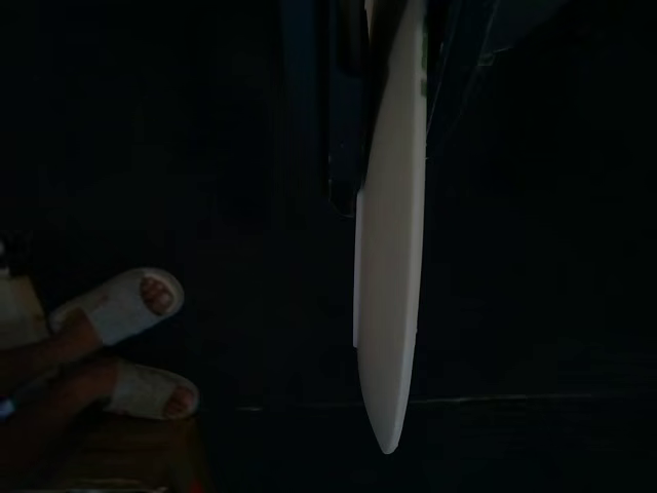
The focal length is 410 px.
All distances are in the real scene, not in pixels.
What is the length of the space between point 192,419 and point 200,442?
0.191 ft

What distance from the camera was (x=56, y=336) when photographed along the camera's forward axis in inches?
26.38

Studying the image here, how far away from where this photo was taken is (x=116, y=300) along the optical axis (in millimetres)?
691

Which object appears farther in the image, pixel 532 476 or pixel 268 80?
pixel 532 476

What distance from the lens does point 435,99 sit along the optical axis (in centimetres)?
6.8

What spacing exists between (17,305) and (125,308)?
21.6cm

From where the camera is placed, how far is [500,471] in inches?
31.33

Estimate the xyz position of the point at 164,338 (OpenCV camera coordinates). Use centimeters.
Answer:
(-30.2, 15.8, 75.2)

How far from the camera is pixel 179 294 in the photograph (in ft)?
2.35

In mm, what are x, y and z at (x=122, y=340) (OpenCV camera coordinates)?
(-383, 163, 755)

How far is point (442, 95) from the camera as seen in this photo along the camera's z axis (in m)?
0.07

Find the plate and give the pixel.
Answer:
[393,247]

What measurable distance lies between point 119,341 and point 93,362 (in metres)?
0.05

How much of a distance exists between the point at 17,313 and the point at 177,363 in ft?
0.96

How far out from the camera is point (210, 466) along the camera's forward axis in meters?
0.83

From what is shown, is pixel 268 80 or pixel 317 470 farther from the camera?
pixel 317 470

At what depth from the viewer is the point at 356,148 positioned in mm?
77
